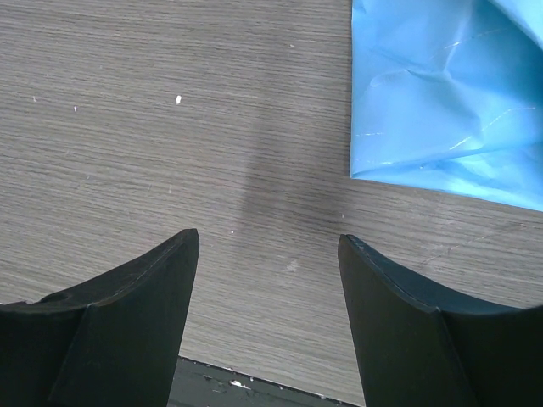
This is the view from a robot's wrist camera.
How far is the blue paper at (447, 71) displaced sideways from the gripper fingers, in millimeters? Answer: right by 85mm
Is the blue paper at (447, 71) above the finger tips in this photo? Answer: yes
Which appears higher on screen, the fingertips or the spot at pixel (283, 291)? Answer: the fingertips
